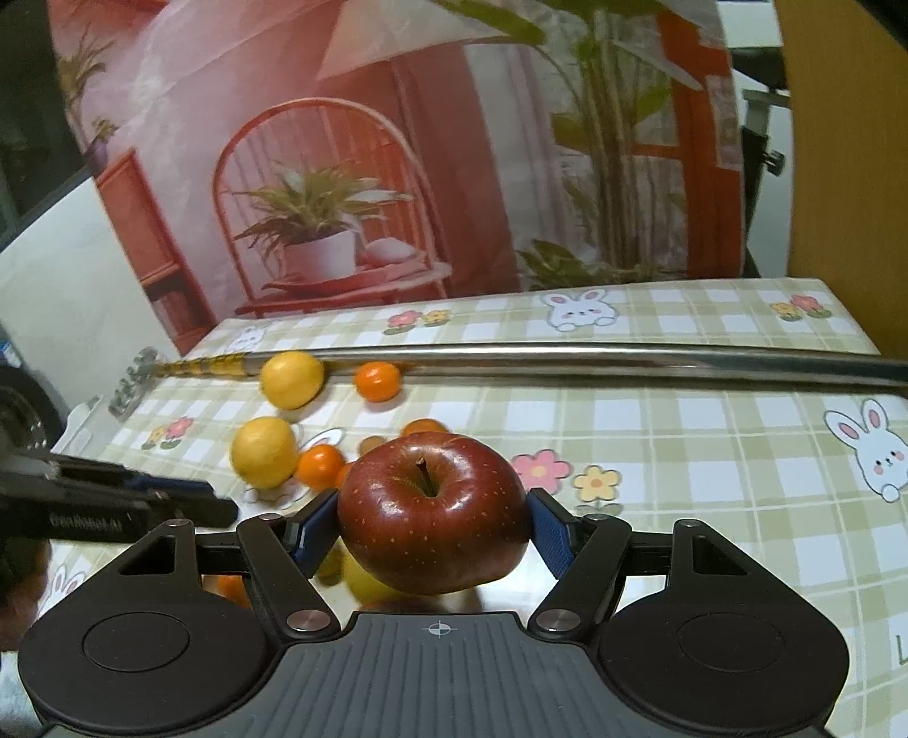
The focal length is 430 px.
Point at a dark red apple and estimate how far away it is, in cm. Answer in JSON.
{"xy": [433, 514], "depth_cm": 11.4}
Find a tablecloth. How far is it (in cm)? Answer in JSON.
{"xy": [710, 432], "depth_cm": 25.2}
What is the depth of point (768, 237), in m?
0.682
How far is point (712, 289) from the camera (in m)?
0.385
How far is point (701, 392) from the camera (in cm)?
28.1
